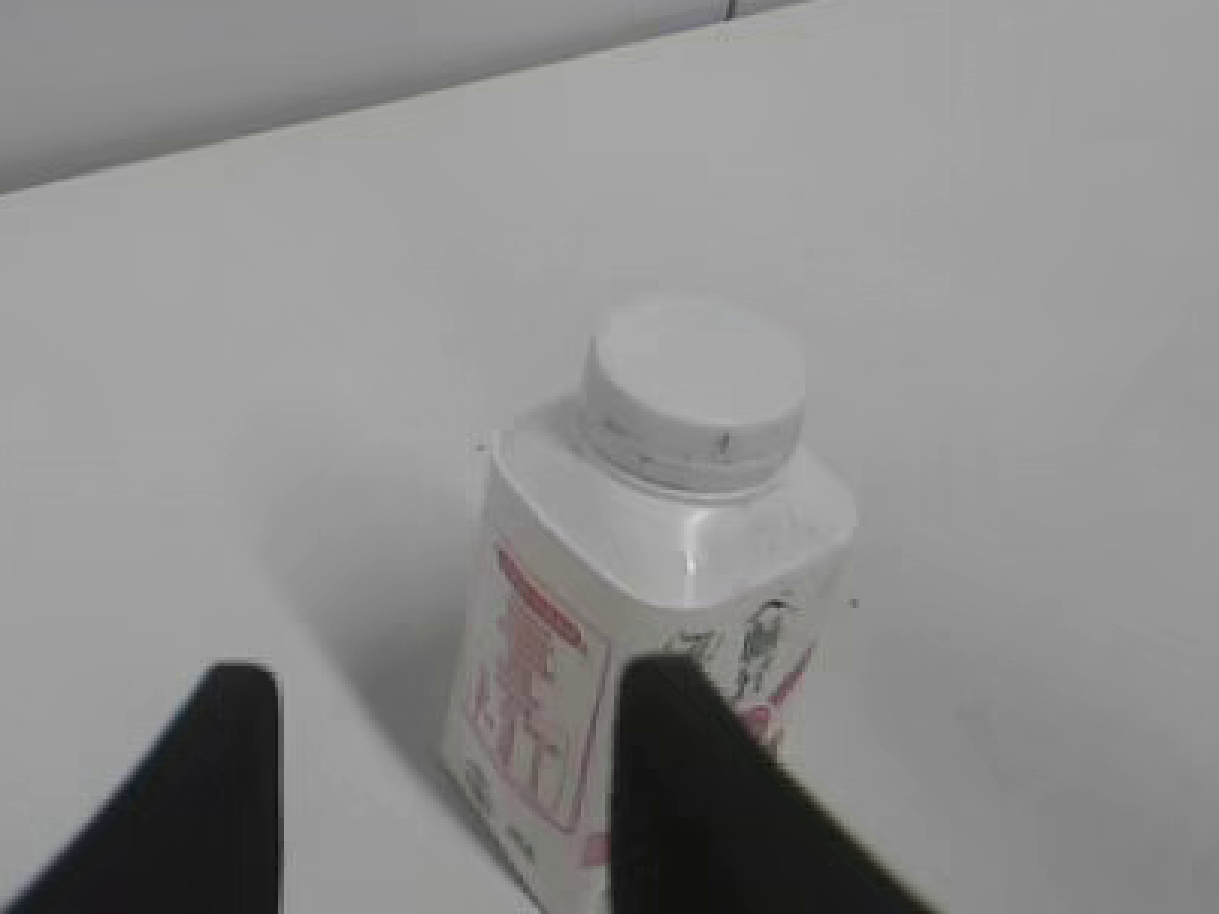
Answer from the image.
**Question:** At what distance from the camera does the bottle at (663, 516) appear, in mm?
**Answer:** 262 mm.

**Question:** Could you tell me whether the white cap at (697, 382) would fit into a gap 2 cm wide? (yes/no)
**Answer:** No.

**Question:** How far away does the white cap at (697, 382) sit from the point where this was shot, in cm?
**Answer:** 26.1 cm.

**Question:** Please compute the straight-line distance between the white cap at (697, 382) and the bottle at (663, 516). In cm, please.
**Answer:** 2.4 cm.

